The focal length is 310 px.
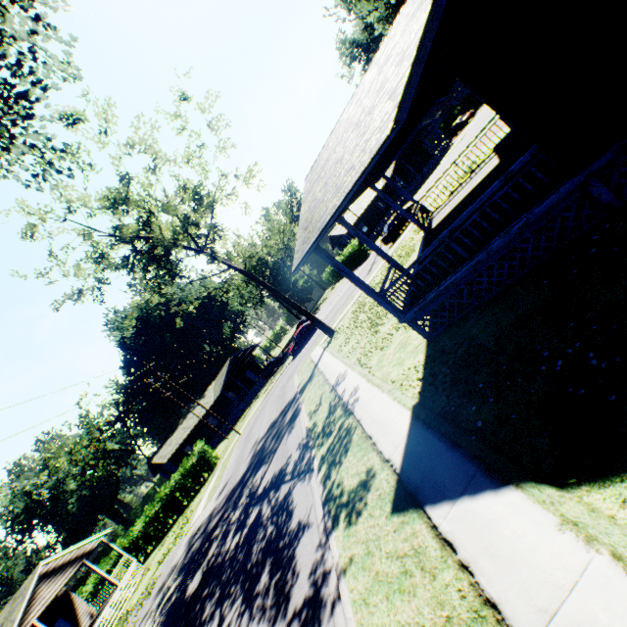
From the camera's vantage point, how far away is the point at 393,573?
4.82 meters

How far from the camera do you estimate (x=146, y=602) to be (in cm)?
1814

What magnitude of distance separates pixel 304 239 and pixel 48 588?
30256 millimetres

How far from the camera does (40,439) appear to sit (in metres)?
77.9

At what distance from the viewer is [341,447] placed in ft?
30.9

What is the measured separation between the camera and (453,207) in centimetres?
1384

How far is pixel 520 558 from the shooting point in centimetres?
351

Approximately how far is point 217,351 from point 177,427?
17.8 m

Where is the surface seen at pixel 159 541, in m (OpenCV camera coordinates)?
(-15.20, 22.43, 30.88)

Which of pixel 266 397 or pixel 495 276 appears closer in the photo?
pixel 495 276

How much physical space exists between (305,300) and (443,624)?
68.4m

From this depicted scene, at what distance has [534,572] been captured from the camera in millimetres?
3322

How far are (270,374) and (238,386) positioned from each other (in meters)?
7.05

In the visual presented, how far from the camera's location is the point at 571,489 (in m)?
3.63

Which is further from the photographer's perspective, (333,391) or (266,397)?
(266,397)

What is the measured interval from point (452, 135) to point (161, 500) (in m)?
63.5

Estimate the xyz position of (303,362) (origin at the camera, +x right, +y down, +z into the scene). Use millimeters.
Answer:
(-903, 4345, 27531)

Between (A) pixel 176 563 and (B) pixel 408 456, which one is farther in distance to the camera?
(A) pixel 176 563

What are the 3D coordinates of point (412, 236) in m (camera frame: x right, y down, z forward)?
(7.49, -5.80, 23.62)

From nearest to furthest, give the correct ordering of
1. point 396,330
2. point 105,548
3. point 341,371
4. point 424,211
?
point 396,330 → point 341,371 → point 424,211 → point 105,548

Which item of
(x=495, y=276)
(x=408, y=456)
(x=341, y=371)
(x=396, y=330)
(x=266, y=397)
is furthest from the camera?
(x=266, y=397)

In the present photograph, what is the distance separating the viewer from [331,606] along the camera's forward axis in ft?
18.4

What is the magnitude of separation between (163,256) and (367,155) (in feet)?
58.7
